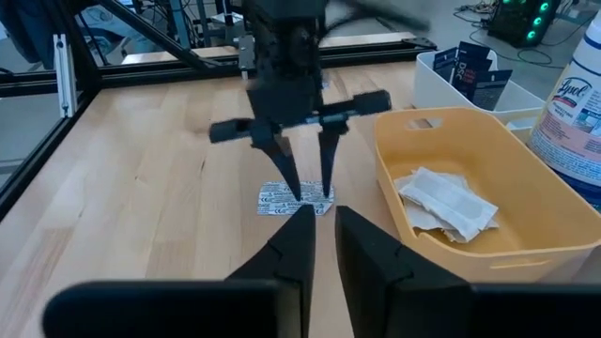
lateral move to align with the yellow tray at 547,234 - Right: 22.4 centimeters
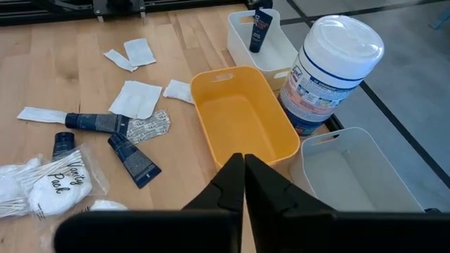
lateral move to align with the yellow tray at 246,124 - Right: 3.5 centimeters
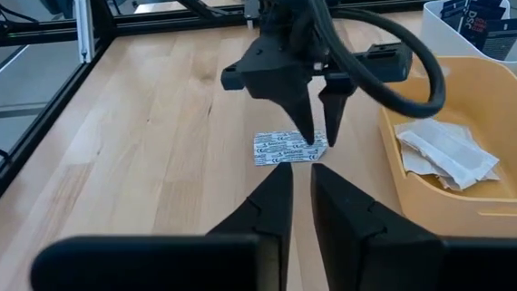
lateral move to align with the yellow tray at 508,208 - Right: 15.9 centimeters
